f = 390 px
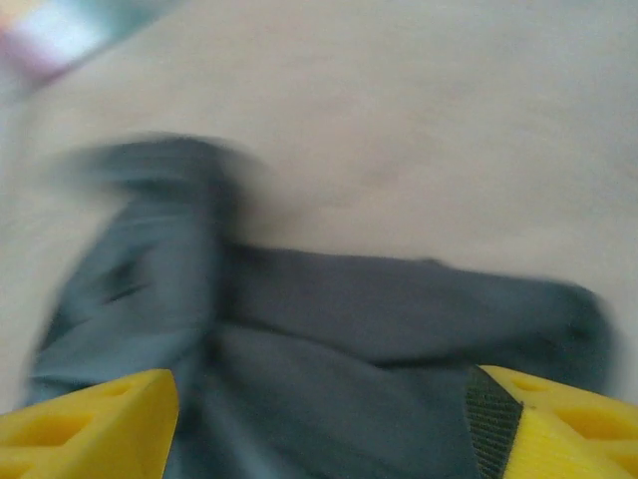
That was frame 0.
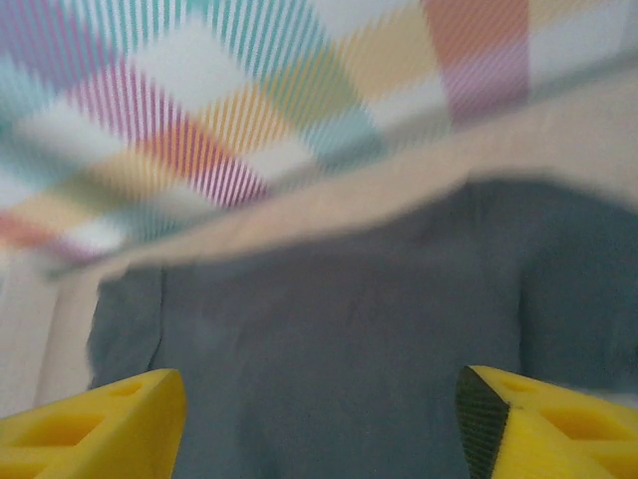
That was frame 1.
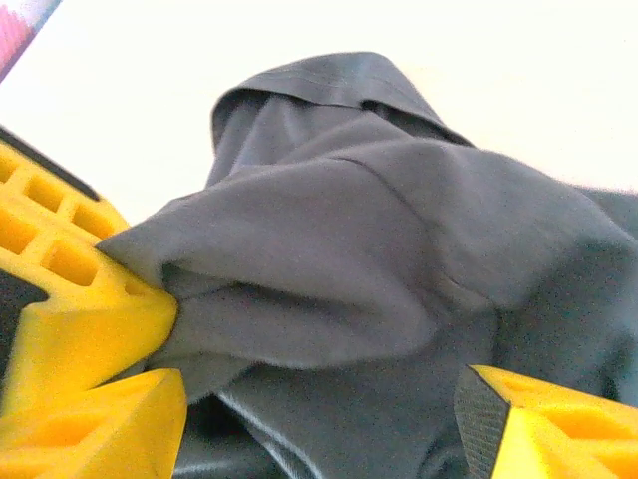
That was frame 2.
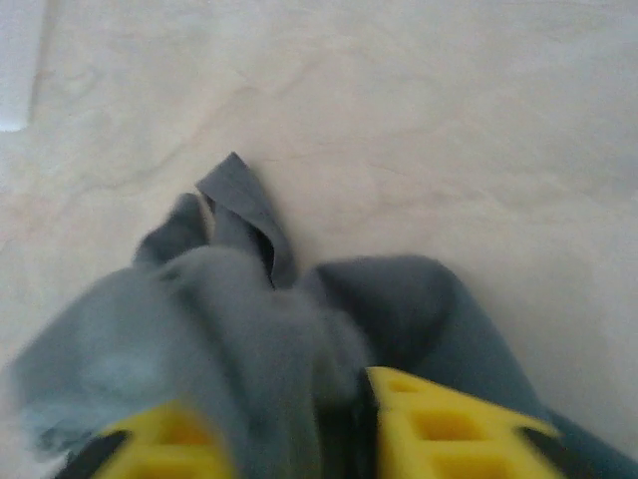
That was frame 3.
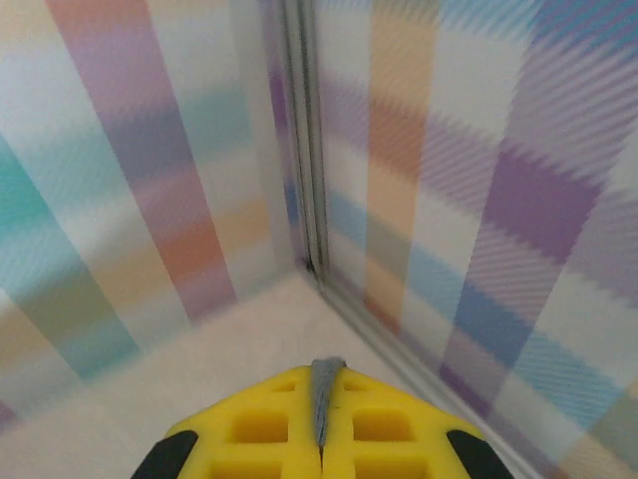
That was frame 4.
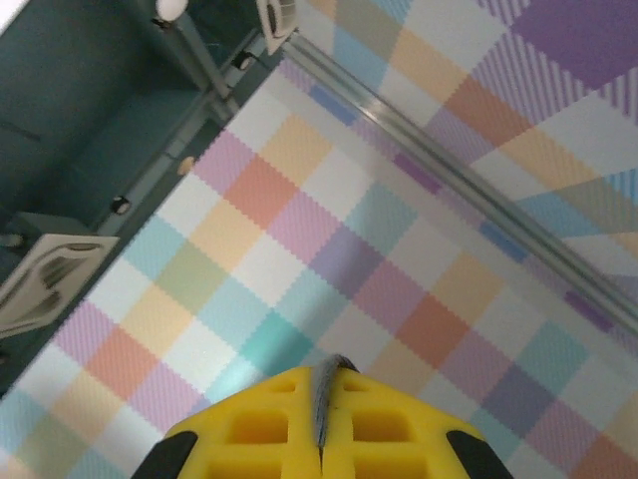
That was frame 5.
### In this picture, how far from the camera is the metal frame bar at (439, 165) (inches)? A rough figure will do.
24 inches

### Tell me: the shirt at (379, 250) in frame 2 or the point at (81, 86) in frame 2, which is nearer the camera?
the shirt at (379, 250) in frame 2

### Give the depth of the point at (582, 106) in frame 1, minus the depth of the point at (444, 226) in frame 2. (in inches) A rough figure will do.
11 inches

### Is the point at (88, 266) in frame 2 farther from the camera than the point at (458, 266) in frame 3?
no

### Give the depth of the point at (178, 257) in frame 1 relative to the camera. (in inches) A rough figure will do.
24 inches

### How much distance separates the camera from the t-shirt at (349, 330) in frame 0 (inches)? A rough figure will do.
10 inches

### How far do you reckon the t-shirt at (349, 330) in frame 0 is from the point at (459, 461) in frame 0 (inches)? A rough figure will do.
4 inches

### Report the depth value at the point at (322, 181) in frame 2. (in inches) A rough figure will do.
4 inches

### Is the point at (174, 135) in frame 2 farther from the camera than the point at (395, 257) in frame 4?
no

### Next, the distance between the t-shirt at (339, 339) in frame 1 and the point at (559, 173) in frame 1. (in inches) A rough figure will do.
11 inches

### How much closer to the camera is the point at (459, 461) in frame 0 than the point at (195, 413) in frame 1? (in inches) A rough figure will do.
11 inches

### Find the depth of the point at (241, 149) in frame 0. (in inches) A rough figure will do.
15 inches

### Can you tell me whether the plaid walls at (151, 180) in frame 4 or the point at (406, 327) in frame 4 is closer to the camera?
the plaid walls at (151, 180) in frame 4

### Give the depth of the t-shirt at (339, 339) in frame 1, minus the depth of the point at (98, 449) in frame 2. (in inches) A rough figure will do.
15 inches

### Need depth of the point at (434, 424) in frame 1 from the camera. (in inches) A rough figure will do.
14 inches

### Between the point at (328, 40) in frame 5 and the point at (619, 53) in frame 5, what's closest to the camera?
the point at (619, 53) in frame 5

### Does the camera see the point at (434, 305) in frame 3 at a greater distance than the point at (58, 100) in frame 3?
no

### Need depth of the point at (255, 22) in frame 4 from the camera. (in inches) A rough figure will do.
19 inches

